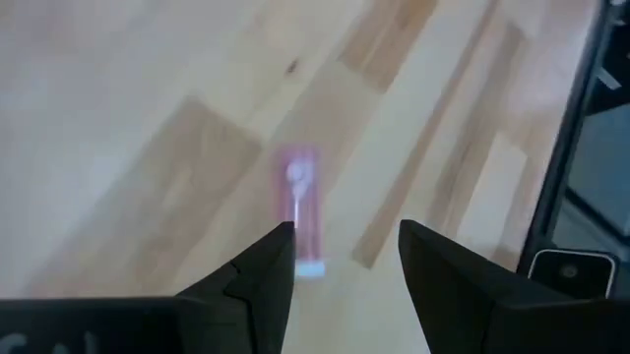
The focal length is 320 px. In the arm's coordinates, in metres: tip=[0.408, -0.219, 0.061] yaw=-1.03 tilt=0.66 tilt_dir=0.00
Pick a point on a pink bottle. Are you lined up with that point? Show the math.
Pink bottle: pixel (301, 208)
Spot straight below the gripper: (291, 239)
Error right in the picture ~ 0.005 m
Error up in the picture ~ 0.017 m
Picture right, in the arm's axes = (cos(yaw), sin(yaw)) = (cos(-1.03), sin(-1.03)) = (0.515, -0.857)
Picture up, in the arm's axes = (-sin(yaw), cos(yaw)) = (0.857, 0.515)
Move = error right * picture right + error up * picture up = 0.005 * (0.515, -0.857) + 0.017 * (0.857, 0.515) = (0.017, 0.004) m
Goal = tip + move = (0.408, -0.219) + (0.017, 0.004) = (0.425, -0.215) m
Length of the move = sqrt(0.017**2 + 0.004**2) = 0.017 m
Lined up (within 0.02 m)? 0.017 < 0.02, so yes
